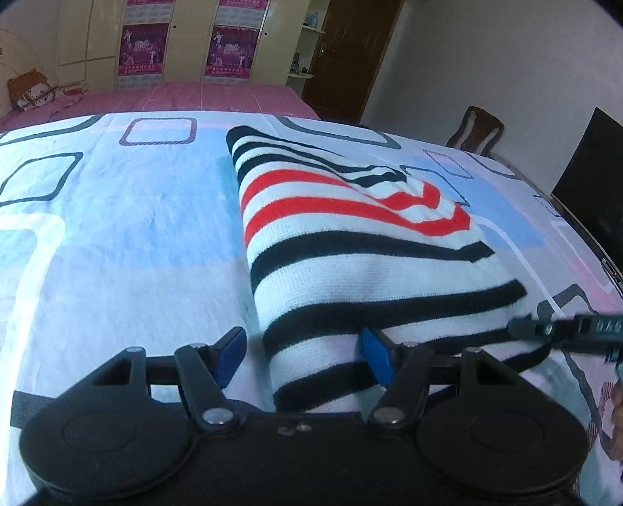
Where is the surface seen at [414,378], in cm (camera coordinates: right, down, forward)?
(3.2, 3.4, 7.6)

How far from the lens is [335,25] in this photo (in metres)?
2.250

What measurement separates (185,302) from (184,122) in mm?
337

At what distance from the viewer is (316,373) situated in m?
0.126

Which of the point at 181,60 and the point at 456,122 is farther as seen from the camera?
the point at 456,122

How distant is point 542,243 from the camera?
16.79 inches

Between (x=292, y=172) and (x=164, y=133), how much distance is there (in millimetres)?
249

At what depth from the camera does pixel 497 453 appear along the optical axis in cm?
4.0

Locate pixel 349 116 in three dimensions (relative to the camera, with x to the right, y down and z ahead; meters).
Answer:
(0.550, -1.797, 3.181)

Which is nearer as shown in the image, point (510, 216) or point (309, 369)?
point (309, 369)

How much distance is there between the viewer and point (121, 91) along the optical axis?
1.326m

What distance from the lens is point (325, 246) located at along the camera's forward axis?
6.43 inches

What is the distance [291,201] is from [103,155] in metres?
0.265

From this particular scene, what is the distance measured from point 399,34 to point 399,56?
31.7 centimetres

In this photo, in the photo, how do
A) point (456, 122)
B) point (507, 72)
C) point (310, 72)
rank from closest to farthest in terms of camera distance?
point (507, 72), point (456, 122), point (310, 72)

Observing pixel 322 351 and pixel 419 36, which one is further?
pixel 419 36

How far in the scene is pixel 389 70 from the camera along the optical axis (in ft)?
9.005

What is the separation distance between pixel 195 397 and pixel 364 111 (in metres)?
3.743

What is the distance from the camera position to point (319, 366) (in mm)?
128

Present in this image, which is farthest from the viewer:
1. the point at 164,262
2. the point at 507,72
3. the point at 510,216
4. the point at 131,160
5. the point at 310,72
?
the point at 310,72

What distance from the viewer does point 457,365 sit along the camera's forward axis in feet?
0.286

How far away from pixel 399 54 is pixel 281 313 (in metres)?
3.591

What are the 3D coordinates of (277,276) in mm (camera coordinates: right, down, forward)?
(-14, 7, 153)
